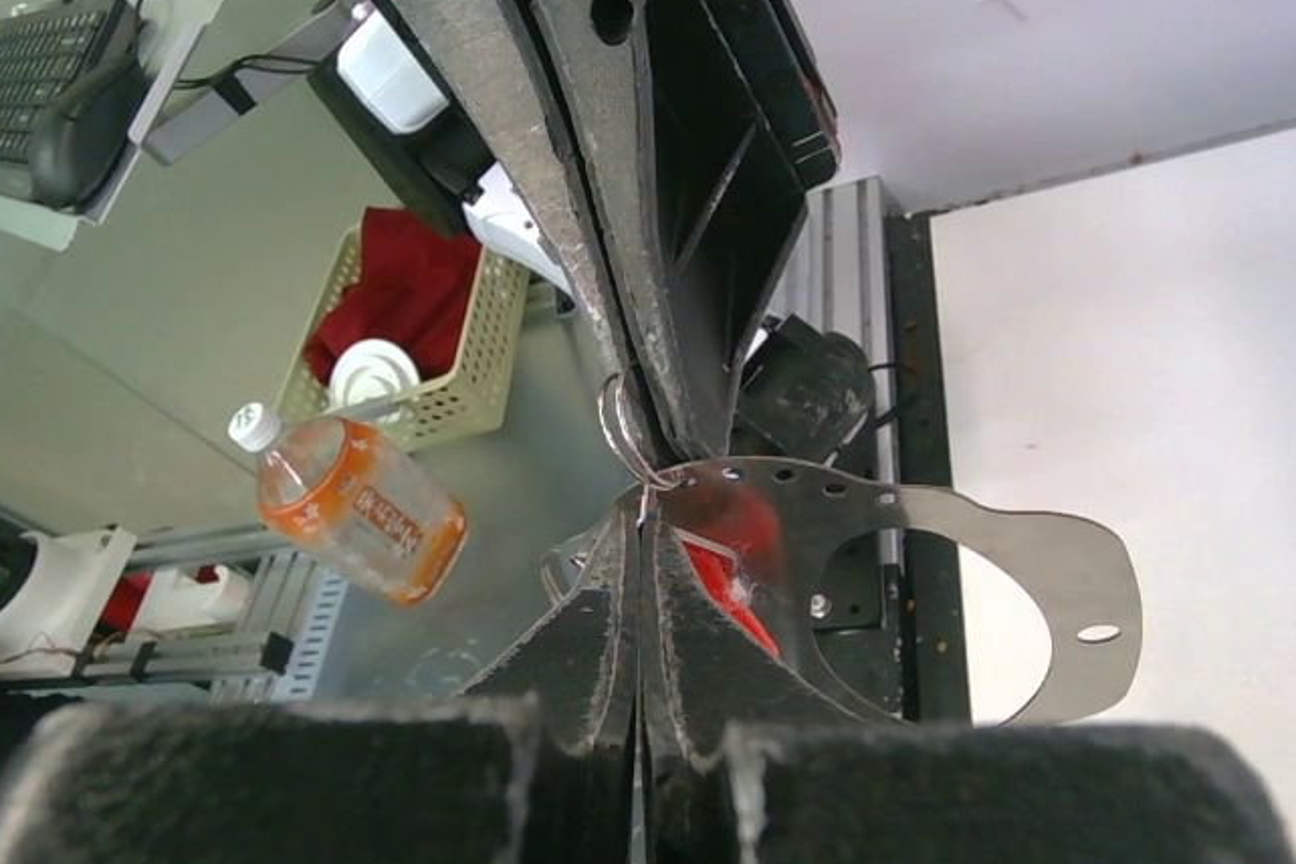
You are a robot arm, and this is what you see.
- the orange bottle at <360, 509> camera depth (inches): 24.2
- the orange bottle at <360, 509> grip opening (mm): 97
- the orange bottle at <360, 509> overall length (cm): 19.6
